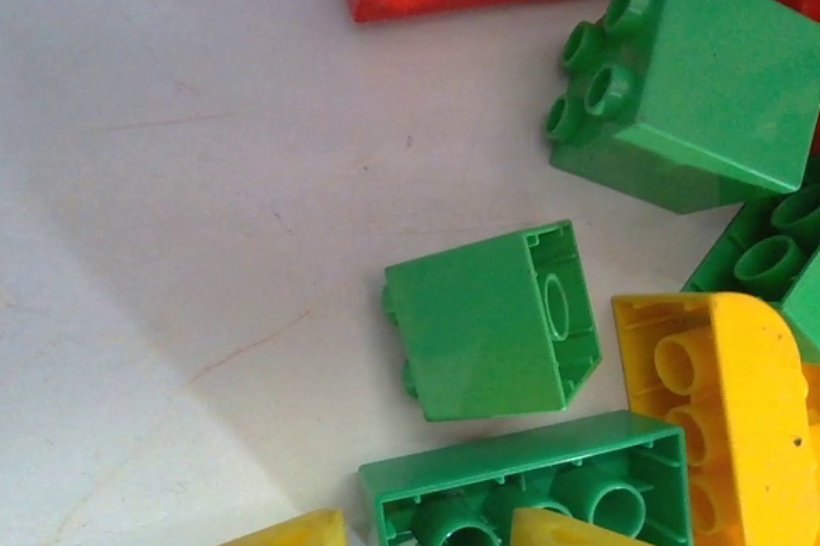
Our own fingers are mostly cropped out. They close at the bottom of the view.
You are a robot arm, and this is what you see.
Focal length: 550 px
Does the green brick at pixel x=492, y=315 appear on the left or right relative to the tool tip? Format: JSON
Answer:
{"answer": "right"}
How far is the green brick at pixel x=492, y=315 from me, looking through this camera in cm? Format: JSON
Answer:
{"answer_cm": 9.6}
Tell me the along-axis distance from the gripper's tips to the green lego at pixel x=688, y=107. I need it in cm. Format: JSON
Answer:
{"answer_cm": 3.6}
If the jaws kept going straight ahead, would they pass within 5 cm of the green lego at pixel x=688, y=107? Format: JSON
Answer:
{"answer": false}
